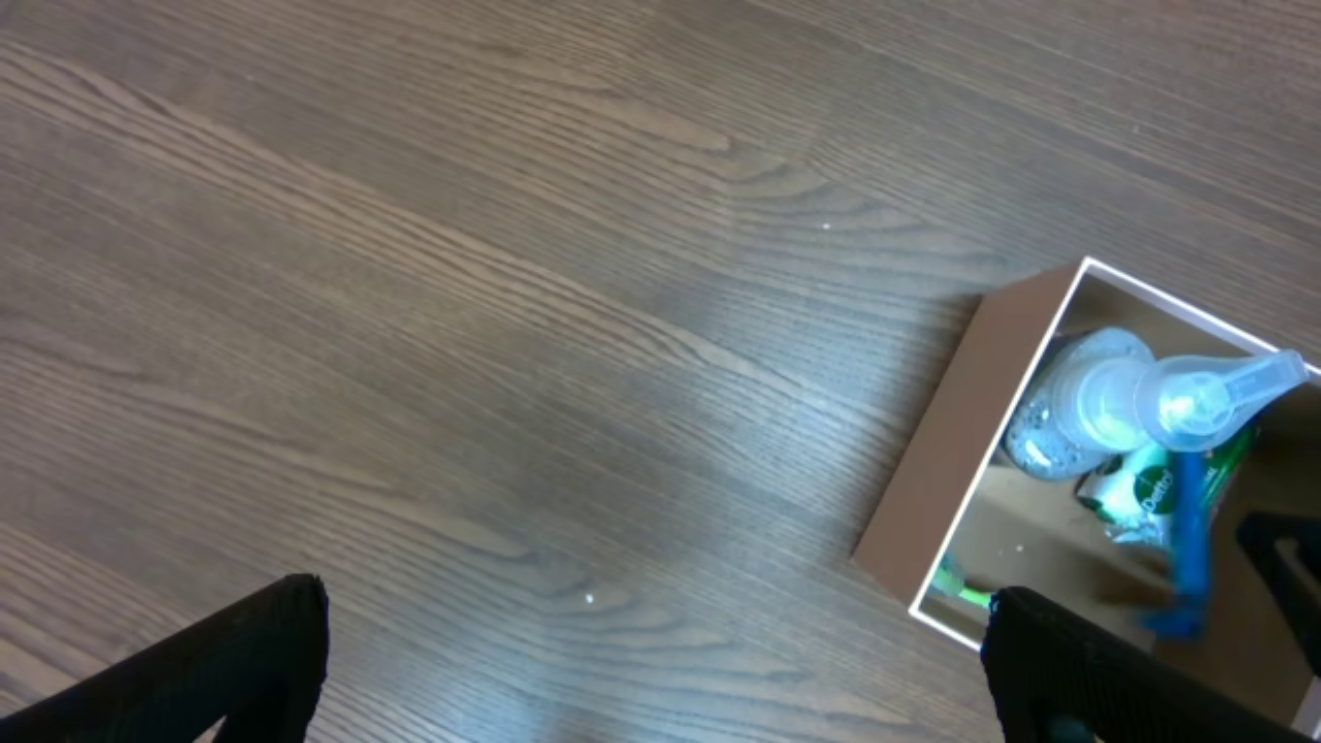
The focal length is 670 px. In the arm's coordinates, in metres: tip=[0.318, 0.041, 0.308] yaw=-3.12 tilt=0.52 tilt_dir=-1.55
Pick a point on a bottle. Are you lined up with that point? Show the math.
Bottle: at (1111, 401)
Spot straight below the gripper: (660, 463)
Offset right in the image ≈ 0.186 m
Offset up in the image ≈ 0.036 m
Image right, in the arm's axes = (cos(yaw), sin(yaw)) = (cos(-3.12), sin(-3.12)) = (-1.000, -0.022)
Image up, in the arm's axes = (-sin(yaw), cos(yaw)) = (0.022, -1.000)
Move = offset right × image right + offset up × image up = 0.186 × (-1.000, -0.022) + 0.036 × (0.022, -1.000) = (-0.185, -0.040) m
New position = tip + move = (0.318, 0.041) + (-0.185, -0.040) = (0.133, 0.001) m
Length of the move = √((-0.185)² + (-0.040)²) = 0.189 m
Lined up (within 0.02 m)? 0.189 ≥ 0.02, so no
